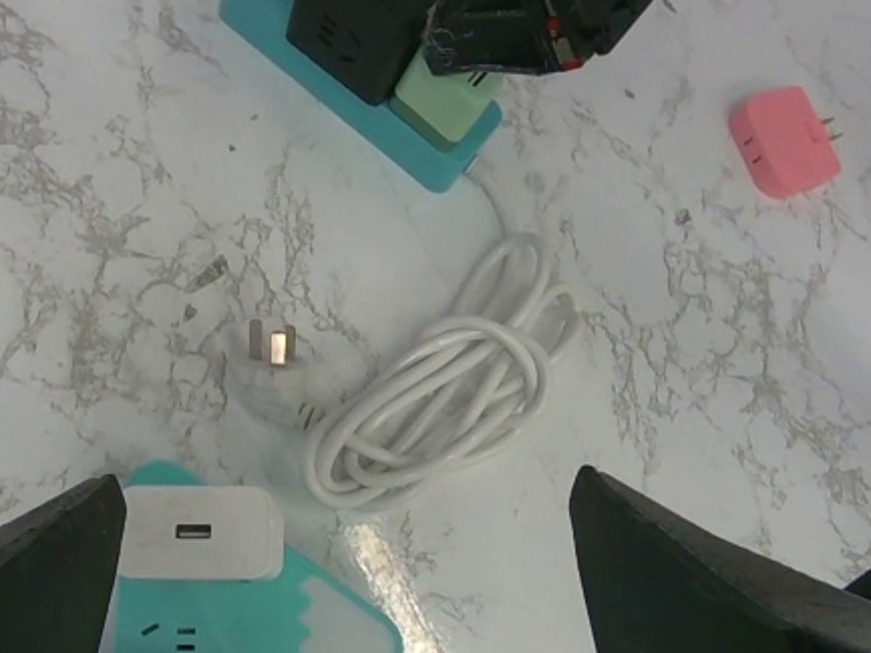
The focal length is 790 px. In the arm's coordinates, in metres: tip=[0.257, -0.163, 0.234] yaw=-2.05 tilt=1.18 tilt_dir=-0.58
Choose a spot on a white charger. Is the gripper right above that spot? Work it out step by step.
White charger: at (188, 533)
Spot straight below the gripper: (266, 555)
Error right in the image ≈ -0.027 m
Error up in the image ≈ 0.008 m
Image right, in the arm's axes = (cos(yaw), sin(yaw)) = (cos(-2.05), sin(-2.05)) = (-0.461, -0.887)
Image up, in the arm's axes = (-sin(yaw), cos(yaw)) = (0.887, -0.461)
Move = error right · image right + error up · image up = -0.027 · (-0.461, -0.887) + 0.008 · (0.887, -0.461) = (0.020, 0.020) m
New position = tip + move = (0.257, -0.163) + (0.020, 0.020) = (0.277, -0.143) m
Distance to move = √(0.020² + 0.020²) = 0.028 m
Lined up (within 0.02 m)? 0.028 ≥ 0.02, so no
